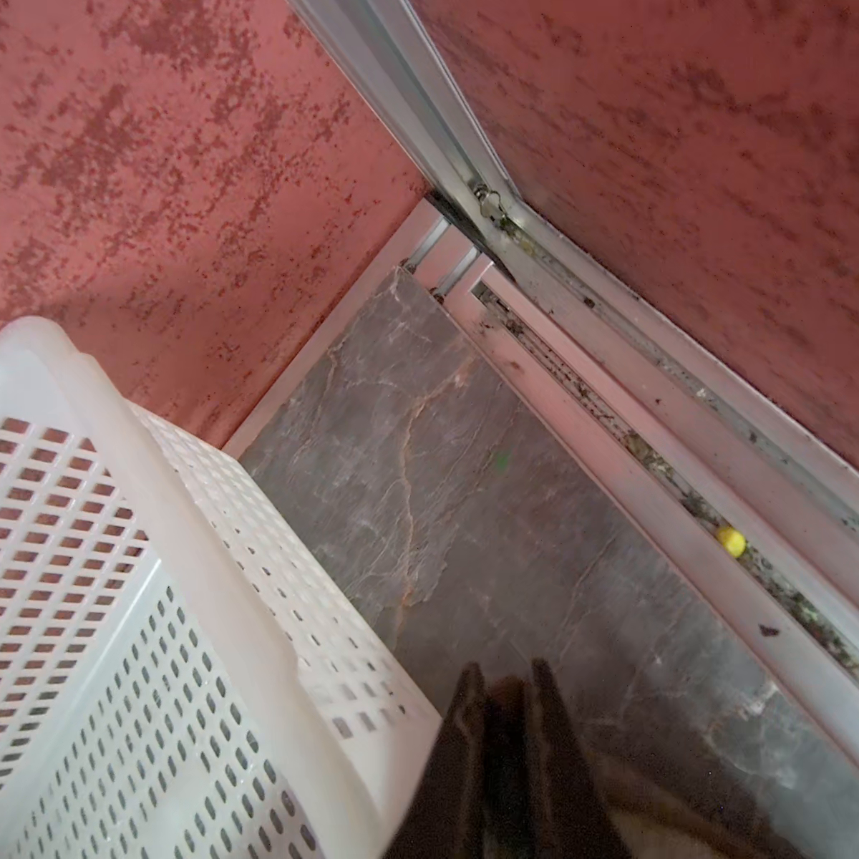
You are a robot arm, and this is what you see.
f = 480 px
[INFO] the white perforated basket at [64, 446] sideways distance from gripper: 19 cm left
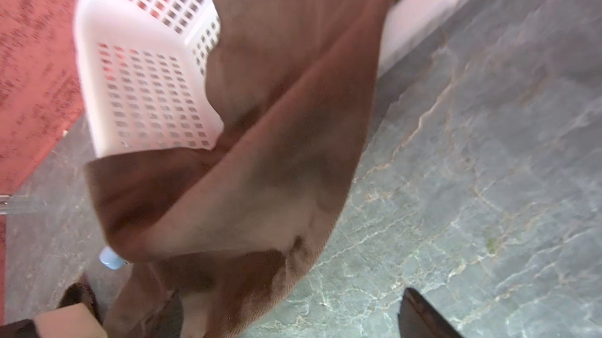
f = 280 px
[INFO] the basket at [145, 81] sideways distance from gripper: 14 cm left
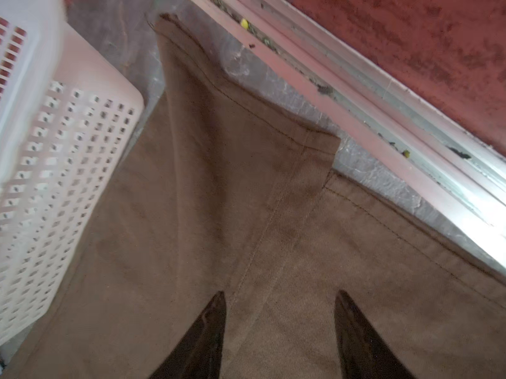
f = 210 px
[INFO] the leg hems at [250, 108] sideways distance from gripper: 2 cm left
